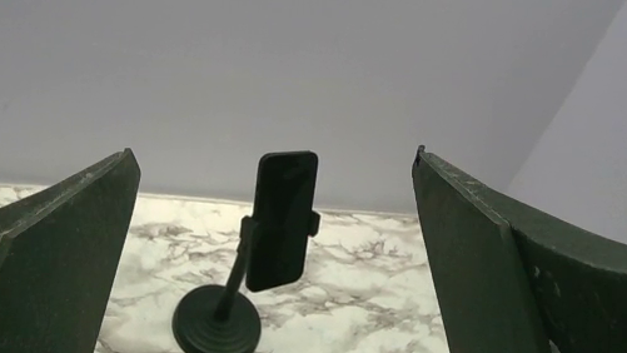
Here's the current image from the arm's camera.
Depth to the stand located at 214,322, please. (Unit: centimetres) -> 60.5 centimetres
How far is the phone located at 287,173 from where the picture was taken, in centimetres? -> 49.2 centimetres
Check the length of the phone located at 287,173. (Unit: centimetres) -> 14.6 centimetres
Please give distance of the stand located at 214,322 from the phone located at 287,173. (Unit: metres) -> 0.248 metres
